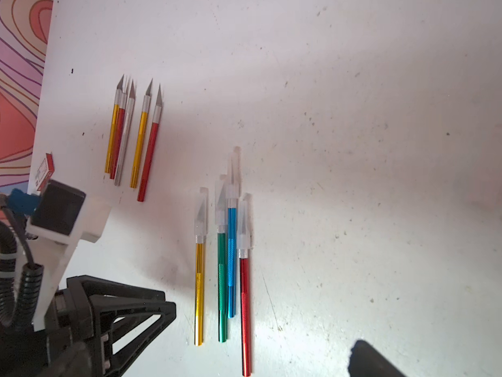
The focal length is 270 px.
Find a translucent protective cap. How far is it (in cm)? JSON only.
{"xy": [220, 192], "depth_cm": 27.4}
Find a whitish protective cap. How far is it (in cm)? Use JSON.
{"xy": [201, 214], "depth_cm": 28.8}
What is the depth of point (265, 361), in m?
0.23
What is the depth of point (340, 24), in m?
0.21
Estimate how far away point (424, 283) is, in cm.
16.9
